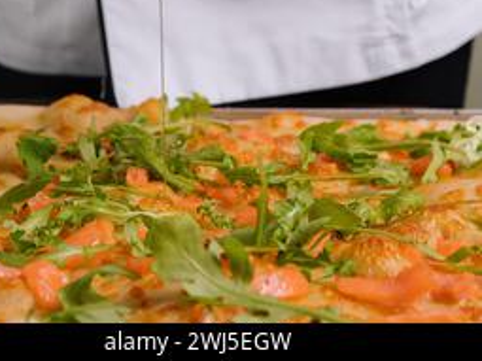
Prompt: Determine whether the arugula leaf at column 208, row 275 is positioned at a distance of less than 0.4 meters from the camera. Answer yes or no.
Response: No.

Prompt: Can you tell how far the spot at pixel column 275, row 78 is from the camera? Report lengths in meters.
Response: 1.26 meters.

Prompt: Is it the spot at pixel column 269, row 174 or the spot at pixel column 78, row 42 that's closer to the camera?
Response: The spot at pixel column 269, row 174.

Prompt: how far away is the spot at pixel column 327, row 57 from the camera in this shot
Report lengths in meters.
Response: 1.24 meters.

